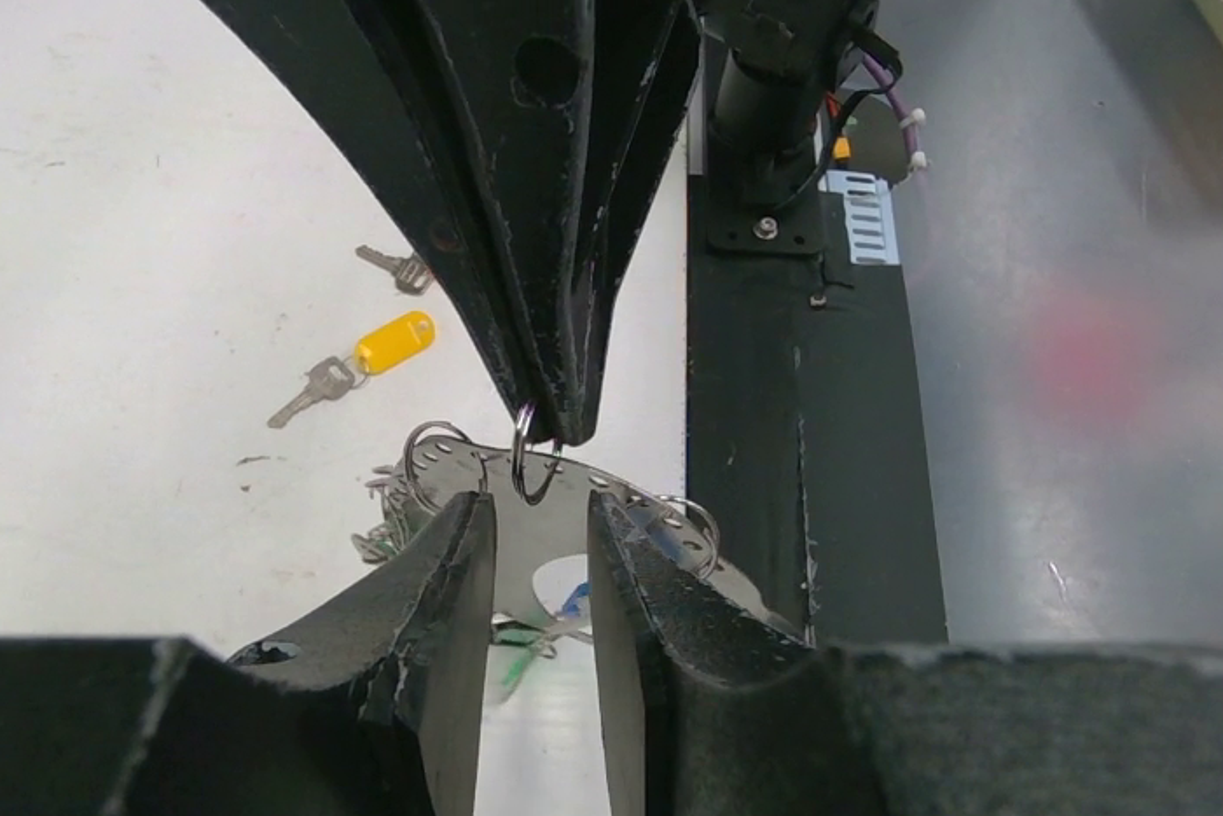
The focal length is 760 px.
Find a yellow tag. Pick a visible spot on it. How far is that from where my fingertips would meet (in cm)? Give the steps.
Where the fingertips would meet: pixel (538, 514), depth ≈ 14.9 cm
Yellow tag: pixel (390, 346), depth ≈ 40.3 cm
Ahead = object depth - fingertip depth = 40.3 - 14.9 = 25.4 cm
Right of the fingertips ≈ -8.1 cm
Down from the fingertips ≈ -5.7 cm
Distance = sqrt(ahead^2 + right^2 + down^2) = sqrt(25.4^2 + (-8.1)^2 + (-5.7)^2) = 27.3 cm
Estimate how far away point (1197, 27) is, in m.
0.530
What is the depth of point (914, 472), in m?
0.384
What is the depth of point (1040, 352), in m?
0.418
